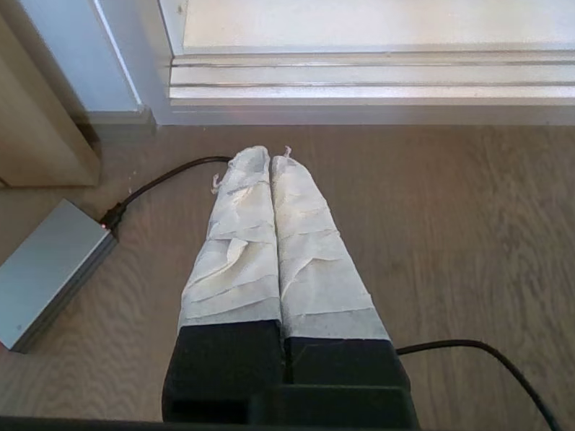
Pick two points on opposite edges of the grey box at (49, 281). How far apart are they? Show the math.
True span: about 10.8 cm
Endpoints: (15, 250), (68, 299)
Apparent span = sqrt((68 - 15)^2 + (299 - 250)^2) = 72 px
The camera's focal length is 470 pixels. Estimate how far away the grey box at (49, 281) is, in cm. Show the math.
Distance from the camera = focal length * true span / apparent span = 470 * 10.8 / 72 = 70.5 cm
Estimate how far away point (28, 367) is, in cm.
67.0
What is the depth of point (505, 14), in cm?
79.7
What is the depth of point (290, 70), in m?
0.786
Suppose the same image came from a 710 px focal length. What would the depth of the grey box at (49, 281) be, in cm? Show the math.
Distance from the camera = focal length * true span / apparent span = 710 * 10.8 / 72 = 106.5 cm
